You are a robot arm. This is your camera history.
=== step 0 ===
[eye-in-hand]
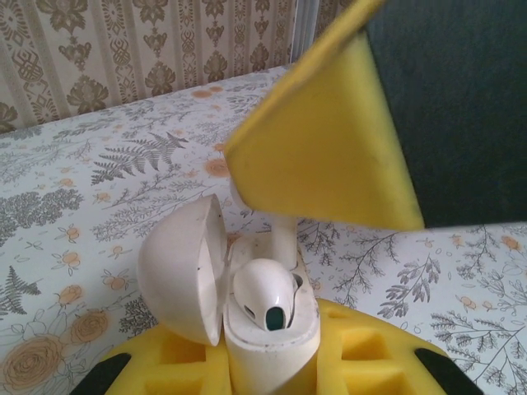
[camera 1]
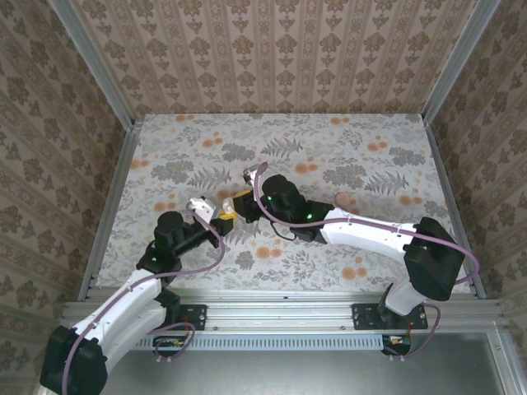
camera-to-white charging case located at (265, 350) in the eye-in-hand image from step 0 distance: 0.058 m
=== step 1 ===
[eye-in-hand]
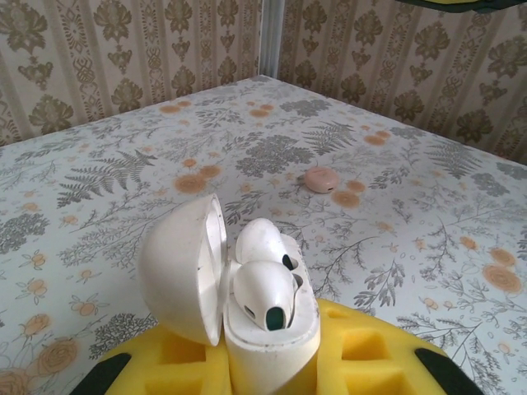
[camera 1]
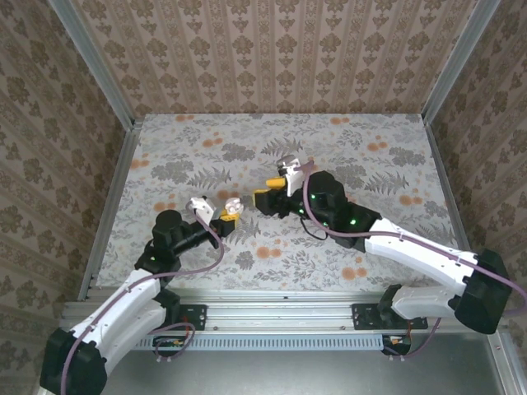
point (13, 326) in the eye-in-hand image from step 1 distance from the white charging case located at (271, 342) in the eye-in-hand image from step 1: 0.312 m
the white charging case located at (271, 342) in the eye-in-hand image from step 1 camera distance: 0.059 m
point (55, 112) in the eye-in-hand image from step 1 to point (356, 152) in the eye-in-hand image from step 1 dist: 0.522 m
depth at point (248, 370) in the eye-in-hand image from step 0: 0.061 m
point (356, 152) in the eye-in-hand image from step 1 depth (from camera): 0.574 m
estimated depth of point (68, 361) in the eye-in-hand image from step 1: 0.250 m
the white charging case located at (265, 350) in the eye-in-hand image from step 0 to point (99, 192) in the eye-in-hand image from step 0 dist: 0.388 m
